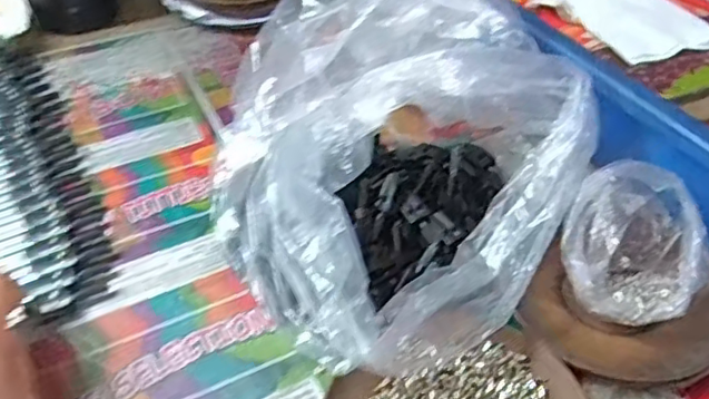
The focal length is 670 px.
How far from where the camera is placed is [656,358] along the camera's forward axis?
1.036ft

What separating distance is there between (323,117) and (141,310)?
0.14 m

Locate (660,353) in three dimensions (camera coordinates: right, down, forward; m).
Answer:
(0.149, 0.075, 0.318)

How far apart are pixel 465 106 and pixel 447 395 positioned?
0.16 meters

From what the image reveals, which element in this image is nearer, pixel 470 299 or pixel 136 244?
pixel 470 299

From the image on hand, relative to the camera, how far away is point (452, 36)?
39.0cm

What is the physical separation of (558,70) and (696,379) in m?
0.17

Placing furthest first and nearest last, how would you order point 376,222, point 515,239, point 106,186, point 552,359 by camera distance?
point 106,186
point 376,222
point 515,239
point 552,359

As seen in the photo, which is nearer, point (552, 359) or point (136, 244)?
point (552, 359)

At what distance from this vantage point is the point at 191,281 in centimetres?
37.5

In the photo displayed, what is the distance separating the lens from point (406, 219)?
37.9cm

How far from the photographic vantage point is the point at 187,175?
0.44 metres

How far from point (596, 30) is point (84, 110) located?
389 mm

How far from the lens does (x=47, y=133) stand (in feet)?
1.52

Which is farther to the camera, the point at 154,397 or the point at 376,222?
the point at 376,222

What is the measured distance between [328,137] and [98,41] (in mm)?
291

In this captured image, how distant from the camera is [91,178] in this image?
0.43 m

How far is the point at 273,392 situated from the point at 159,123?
0.741 ft

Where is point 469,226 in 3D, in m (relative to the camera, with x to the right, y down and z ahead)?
(0.064, 0.015, 0.372)

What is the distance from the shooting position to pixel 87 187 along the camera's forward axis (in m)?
0.43

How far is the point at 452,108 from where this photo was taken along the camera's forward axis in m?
0.39

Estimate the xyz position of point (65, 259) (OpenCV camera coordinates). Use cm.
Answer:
(-15.5, 3.2, 37.7)

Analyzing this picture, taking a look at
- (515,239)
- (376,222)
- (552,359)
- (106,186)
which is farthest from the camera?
(106,186)
